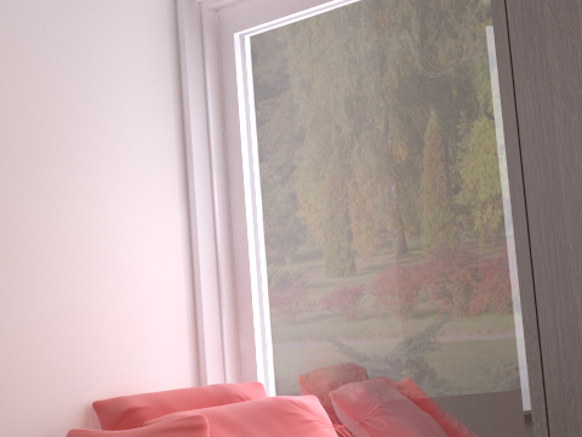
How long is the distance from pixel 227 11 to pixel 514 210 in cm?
165

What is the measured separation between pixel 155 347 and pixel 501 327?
913mm

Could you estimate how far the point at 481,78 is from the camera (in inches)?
92.8

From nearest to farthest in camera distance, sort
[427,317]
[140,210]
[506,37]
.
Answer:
1. [506,37]
2. [427,317]
3. [140,210]

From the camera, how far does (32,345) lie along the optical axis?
252cm

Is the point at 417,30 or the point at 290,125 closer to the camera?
the point at 417,30

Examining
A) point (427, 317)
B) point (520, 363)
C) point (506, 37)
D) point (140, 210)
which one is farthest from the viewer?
point (140, 210)

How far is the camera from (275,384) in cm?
282

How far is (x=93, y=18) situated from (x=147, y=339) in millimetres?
815

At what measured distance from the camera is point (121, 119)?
277cm

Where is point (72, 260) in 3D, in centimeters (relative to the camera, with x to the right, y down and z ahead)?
(-52, 10, 262)

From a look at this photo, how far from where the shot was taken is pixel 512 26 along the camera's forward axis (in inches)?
57.3

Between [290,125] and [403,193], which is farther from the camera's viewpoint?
[290,125]

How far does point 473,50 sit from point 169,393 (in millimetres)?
1092

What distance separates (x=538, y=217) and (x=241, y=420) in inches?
49.9

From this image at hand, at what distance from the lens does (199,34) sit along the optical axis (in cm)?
294

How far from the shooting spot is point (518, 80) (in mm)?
1449

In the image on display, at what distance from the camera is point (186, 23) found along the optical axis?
115 inches

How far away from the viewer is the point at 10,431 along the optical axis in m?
2.47

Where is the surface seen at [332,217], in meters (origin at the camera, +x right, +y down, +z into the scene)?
(0.10, 0.00, 2.68)

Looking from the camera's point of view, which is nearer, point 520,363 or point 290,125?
point 520,363

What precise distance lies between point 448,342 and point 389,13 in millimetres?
789

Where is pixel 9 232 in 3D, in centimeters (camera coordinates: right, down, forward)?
(-64, 3, 251)
